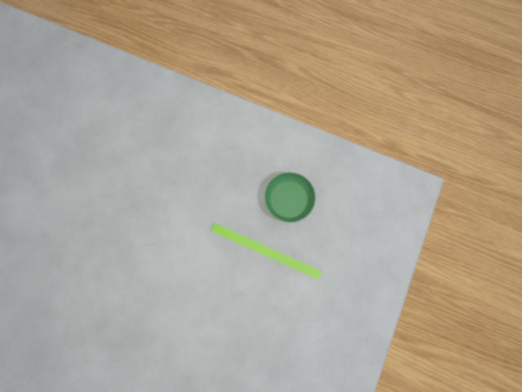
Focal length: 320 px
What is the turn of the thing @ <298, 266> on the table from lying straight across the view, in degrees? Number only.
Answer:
24
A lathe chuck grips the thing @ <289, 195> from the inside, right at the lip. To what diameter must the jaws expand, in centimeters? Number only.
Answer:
6.1
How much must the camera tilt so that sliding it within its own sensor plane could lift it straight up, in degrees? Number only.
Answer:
79
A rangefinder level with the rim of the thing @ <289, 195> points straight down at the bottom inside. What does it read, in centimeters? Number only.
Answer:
1.5
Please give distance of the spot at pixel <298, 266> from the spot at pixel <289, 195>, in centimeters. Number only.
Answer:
8.8
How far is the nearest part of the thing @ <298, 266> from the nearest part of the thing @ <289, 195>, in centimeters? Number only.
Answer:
3.6
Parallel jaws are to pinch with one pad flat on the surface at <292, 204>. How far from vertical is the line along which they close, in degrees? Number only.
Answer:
0
